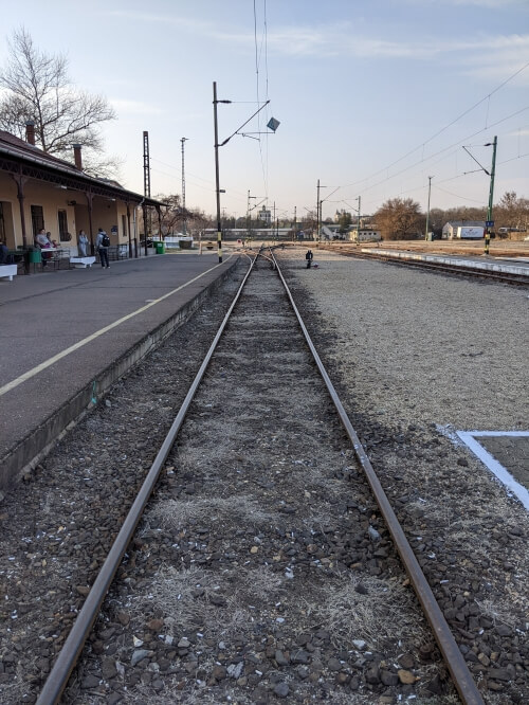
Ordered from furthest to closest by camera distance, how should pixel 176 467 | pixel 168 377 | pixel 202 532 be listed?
pixel 168 377, pixel 176 467, pixel 202 532

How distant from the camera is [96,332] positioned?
30.2 feet

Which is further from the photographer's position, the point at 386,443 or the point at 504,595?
the point at 386,443

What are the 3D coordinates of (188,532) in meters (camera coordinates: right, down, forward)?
(-0.49, 1.16, 3.59)

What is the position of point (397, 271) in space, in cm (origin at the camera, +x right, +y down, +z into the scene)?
(651, -397, 2741)

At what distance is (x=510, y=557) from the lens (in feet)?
10.8

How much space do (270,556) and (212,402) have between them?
3187 mm

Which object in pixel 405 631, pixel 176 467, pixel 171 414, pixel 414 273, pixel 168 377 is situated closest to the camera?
pixel 405 631

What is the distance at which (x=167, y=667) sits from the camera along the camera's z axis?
97.8 inches

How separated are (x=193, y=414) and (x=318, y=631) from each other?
348 cm

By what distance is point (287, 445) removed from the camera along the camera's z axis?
5.09m

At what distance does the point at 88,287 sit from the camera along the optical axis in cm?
1703

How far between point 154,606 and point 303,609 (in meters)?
0.76

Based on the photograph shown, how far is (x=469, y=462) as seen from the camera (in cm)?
470

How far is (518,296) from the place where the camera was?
16438mm

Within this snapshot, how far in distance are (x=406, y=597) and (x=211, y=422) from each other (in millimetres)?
3119

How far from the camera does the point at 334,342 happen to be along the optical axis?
32.9 feet

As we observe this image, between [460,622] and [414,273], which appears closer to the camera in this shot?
[460,622]

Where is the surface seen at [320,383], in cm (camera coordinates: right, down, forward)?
(71, 40, 714)

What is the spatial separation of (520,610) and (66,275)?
2135cm

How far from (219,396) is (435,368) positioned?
10.7 feet

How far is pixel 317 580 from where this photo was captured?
3.12m

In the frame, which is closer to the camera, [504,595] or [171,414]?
[504,595]
